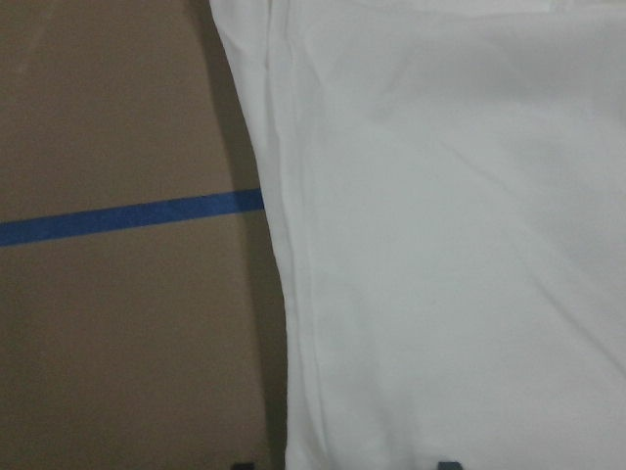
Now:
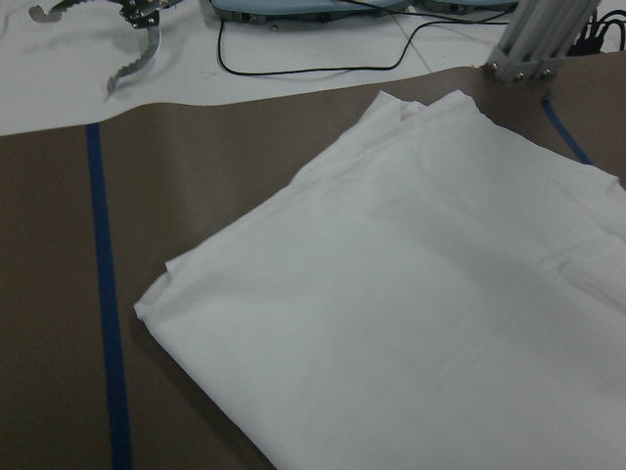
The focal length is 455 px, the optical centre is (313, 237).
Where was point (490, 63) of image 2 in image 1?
out of view
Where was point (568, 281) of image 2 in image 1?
out of view
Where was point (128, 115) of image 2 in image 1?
out of view
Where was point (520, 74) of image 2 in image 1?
out of view
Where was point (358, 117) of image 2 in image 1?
out of view
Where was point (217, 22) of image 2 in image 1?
out of view
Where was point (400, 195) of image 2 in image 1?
out of view
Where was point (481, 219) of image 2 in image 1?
out of view
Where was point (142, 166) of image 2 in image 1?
out of view
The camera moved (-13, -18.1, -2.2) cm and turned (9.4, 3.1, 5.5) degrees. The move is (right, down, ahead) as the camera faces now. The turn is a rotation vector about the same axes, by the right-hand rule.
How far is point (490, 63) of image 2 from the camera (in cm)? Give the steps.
In image 1: out of view, so can't triangulate
Depth by eye: about 43.9 cm
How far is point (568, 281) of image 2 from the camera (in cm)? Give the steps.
In image 1: out of view, so can't triangulate
Depth by eye: about 32.8 cm
